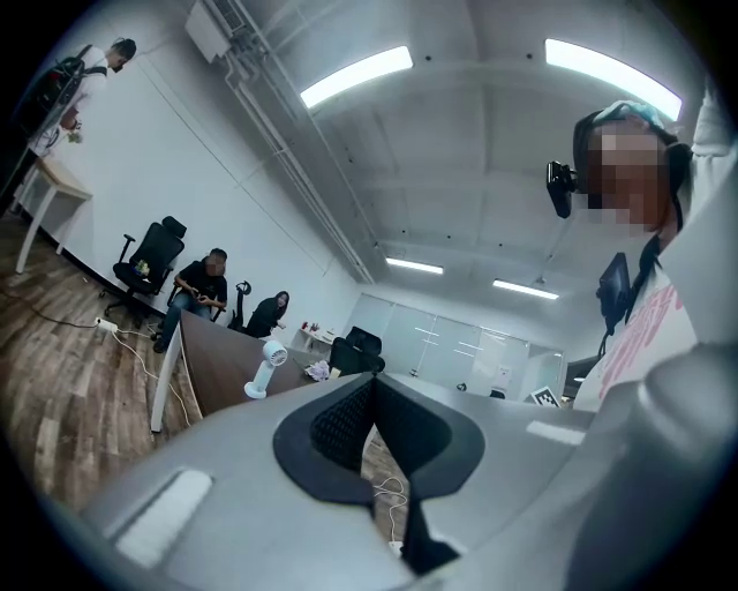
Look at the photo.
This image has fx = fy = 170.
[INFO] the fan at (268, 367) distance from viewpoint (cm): 44
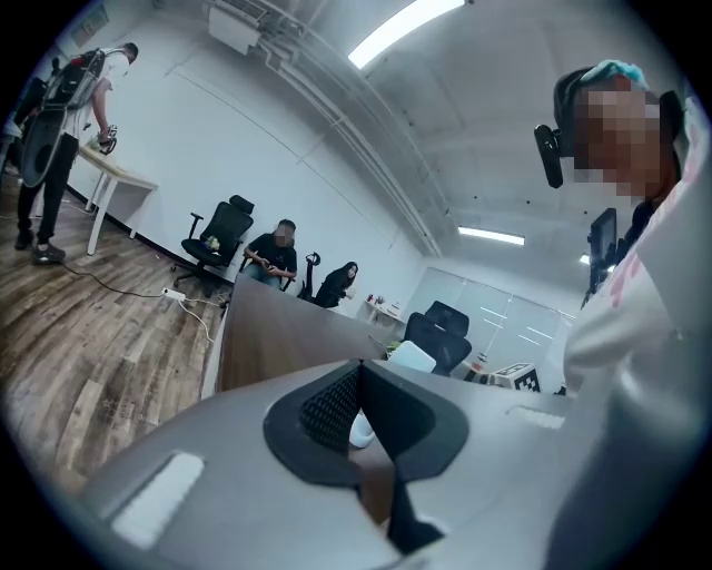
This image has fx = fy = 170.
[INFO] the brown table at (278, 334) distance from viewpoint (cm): 40
